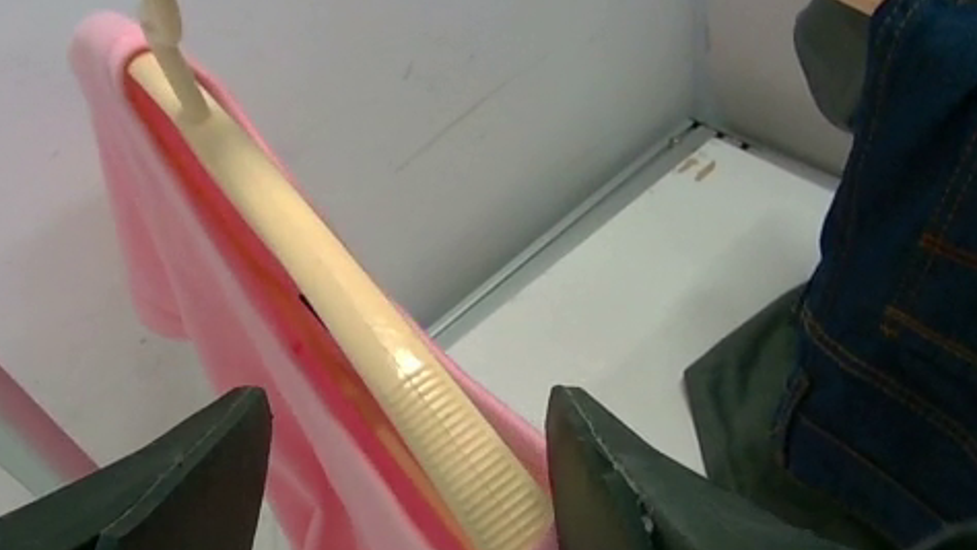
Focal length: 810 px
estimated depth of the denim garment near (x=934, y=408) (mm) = 357
